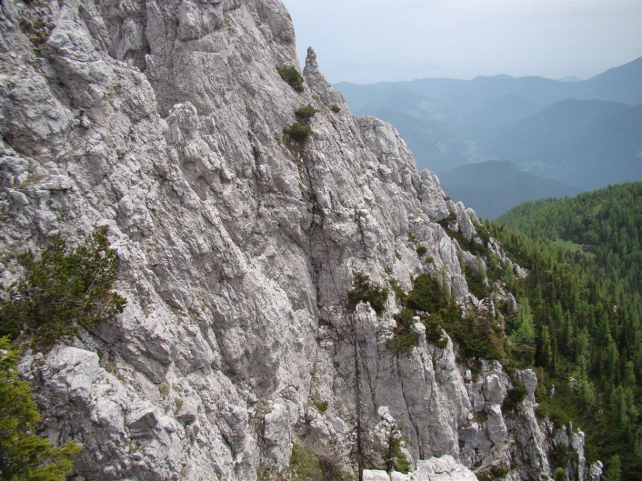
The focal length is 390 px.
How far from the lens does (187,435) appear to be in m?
22.4

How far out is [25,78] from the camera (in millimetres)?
23047

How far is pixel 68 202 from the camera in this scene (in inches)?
875

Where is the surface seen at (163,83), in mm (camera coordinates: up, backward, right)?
(14358, -35750, -14358)

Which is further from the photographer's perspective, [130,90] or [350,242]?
[350,242]

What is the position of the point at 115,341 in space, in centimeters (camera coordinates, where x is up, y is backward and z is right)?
(-567, -2194, -1150)

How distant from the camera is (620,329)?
78.3m

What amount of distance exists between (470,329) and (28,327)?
41586mm

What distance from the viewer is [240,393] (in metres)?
29.1

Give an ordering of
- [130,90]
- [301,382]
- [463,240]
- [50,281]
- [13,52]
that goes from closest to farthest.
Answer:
[50,281] → [13,52] → [130,90] → [301,382] → [463,240]

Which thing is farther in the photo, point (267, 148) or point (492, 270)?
point (492, 270)

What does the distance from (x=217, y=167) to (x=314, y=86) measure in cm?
2405

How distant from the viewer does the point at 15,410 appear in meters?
16.2

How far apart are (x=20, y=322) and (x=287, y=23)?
136ft

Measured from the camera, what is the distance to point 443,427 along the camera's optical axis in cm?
3678

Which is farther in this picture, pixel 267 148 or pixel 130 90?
pixel 267 148

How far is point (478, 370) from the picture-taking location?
42625mm

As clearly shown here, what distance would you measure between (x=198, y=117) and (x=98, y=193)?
12.6 metres

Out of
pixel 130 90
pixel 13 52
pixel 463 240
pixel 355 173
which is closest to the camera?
pixel 13 52

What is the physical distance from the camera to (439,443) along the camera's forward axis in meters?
36.7

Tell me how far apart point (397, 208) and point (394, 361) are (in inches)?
846

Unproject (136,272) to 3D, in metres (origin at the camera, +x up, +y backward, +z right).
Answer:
(-1.94, -23.91, -11.27)

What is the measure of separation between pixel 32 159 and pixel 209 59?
19819 mm
